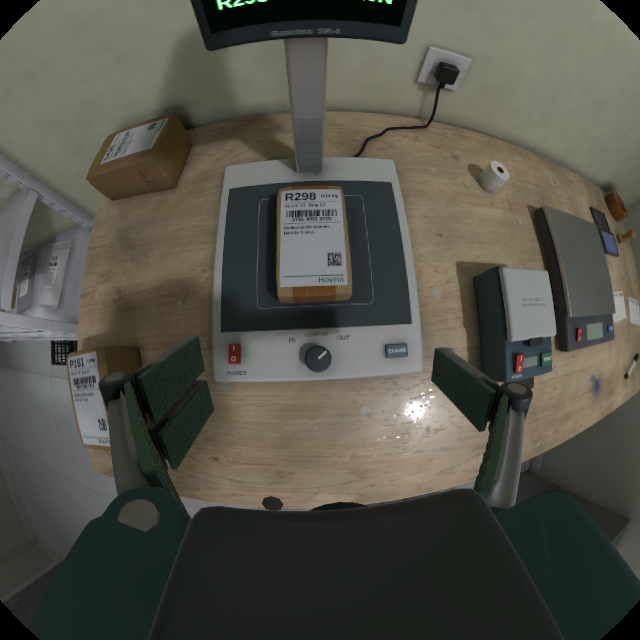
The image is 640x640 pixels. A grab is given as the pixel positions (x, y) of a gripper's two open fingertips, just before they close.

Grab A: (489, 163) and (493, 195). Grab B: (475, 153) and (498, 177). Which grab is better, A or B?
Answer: A

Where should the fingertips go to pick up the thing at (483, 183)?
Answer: [[479, 166], [503, 191]]

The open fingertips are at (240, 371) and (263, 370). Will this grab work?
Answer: No

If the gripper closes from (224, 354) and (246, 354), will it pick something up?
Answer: Yes

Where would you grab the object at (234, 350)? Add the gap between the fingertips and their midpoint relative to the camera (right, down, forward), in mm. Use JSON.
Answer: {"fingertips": [[221, 353], [250, 353]], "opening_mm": 39, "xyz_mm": [-107, 43, 312]}

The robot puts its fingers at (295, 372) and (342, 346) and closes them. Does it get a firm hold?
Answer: Yes

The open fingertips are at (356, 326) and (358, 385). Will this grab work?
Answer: No

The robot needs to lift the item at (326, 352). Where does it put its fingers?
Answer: [[297, 362], [339, 355]]

